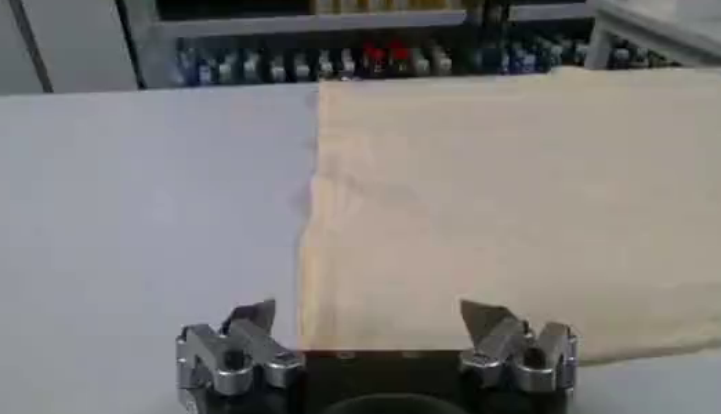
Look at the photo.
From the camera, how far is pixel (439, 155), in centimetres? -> ~44.8 centimetres.
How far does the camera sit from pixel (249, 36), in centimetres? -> ~142.4 centimetres.
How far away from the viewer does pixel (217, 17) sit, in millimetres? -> ~1192 millimetres.
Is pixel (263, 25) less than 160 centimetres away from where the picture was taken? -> Yep.
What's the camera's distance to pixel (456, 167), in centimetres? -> ~42.9 centimetres.
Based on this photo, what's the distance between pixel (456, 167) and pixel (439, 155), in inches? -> ~1.0 inches.
